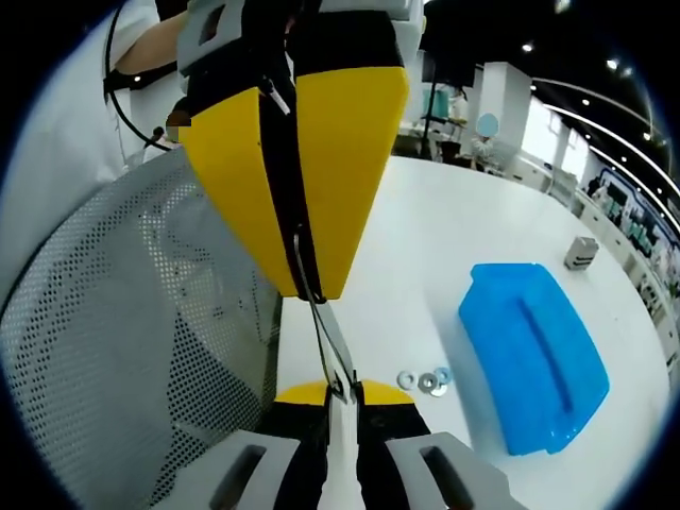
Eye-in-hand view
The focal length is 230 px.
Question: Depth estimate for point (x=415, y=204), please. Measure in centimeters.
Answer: 36.4 centimetres

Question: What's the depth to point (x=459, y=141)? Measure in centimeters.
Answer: 169.0 centimetres

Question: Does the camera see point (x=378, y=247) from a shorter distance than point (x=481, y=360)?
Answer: no

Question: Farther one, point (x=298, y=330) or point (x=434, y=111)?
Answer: point (x=434, y=111)

